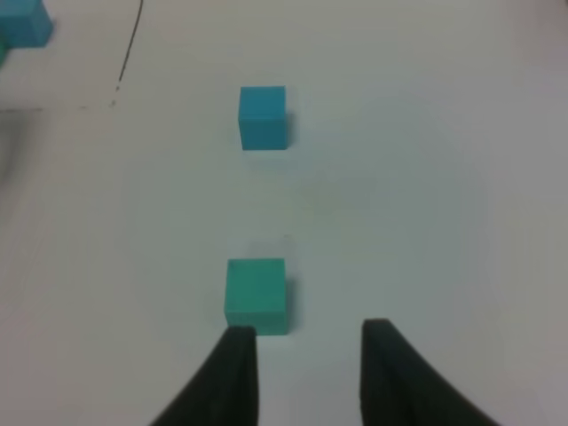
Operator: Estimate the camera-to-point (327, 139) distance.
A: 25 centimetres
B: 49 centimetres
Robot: B
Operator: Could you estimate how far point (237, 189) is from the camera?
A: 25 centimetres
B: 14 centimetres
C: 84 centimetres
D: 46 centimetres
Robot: D
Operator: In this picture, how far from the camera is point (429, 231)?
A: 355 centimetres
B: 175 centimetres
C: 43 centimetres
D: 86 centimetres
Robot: C
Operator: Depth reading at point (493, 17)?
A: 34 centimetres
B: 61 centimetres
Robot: B
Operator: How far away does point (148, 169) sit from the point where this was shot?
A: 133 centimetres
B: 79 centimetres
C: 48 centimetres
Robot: C
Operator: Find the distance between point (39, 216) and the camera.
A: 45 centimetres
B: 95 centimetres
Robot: A
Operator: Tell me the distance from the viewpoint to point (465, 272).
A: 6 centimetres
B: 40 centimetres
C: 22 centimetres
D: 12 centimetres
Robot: B
